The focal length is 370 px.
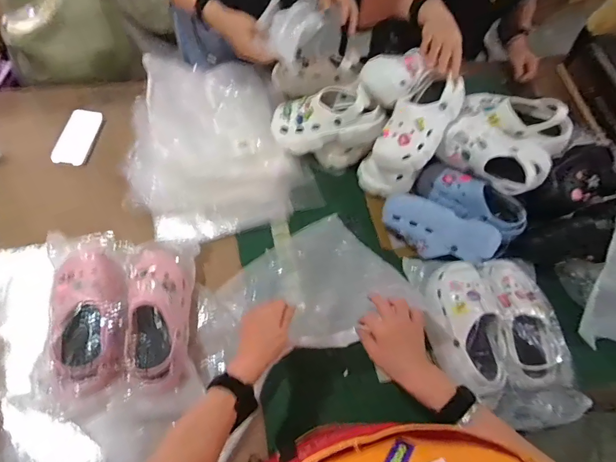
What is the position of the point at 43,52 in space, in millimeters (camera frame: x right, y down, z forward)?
(-691, -465, 917)

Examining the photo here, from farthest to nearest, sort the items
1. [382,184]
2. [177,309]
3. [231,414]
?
[382,184], [177,309], [231,414]

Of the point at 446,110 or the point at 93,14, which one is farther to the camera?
the point at 93,14

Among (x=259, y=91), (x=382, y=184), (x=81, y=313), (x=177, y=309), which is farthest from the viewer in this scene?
(x=259, y=91)

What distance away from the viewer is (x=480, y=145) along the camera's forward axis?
2.756 feet

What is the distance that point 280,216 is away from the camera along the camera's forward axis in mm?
858

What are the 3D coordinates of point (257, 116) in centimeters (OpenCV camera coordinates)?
(-13.5, -29.8, 95.5)

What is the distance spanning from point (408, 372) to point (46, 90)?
46.84 inches

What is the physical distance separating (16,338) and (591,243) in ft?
3.888

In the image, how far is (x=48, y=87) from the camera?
1027 mm

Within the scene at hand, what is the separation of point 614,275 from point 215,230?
0.851 meters

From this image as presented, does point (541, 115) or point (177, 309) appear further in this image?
point (541, 115)

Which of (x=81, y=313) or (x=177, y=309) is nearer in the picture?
(x=81, y=313)

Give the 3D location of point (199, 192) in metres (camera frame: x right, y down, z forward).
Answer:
(-0.244, -0.086, 0.810)

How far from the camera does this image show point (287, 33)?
29.93 inches

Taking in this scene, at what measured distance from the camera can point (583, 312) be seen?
0.858 meters

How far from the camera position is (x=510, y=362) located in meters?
0.721

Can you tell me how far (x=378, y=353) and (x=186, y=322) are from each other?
0.370 m

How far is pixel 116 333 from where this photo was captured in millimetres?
611

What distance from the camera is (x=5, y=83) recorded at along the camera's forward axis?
115.6 centimetres

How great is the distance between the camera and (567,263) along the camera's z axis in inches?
35.98

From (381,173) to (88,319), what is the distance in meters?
0.669

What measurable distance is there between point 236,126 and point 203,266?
0.374 m
